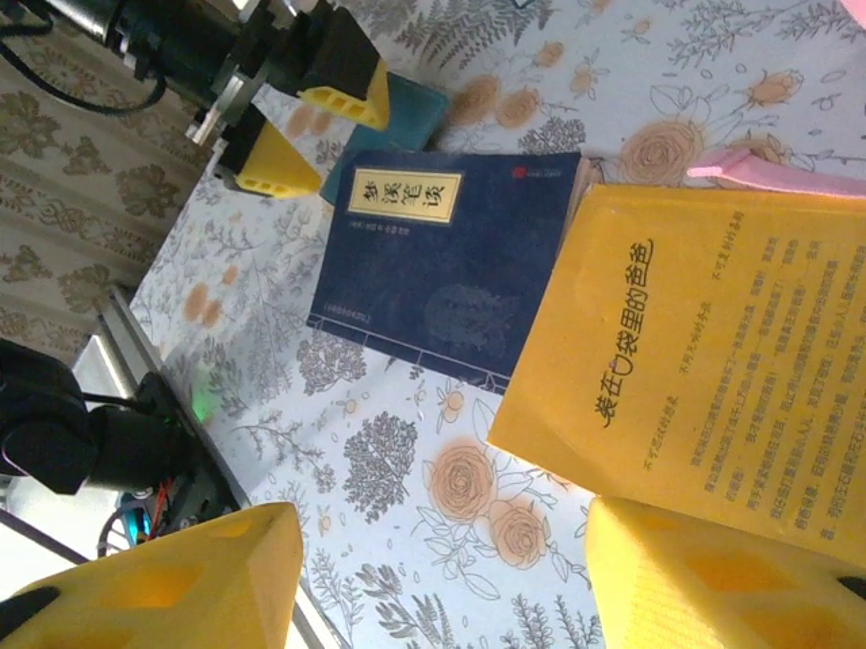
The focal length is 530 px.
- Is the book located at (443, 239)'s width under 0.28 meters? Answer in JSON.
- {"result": true}
